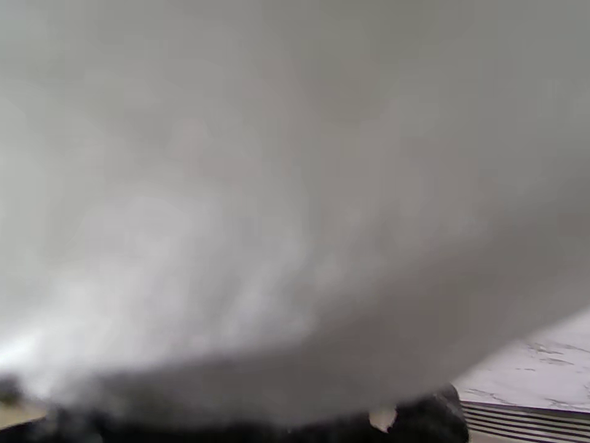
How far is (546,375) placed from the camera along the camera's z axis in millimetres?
306

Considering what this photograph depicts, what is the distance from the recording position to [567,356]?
0.26 meters

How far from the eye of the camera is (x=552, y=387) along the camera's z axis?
12.83 inches

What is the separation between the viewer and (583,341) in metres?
0.24

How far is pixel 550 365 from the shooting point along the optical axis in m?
0.28

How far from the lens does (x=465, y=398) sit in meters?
0.43
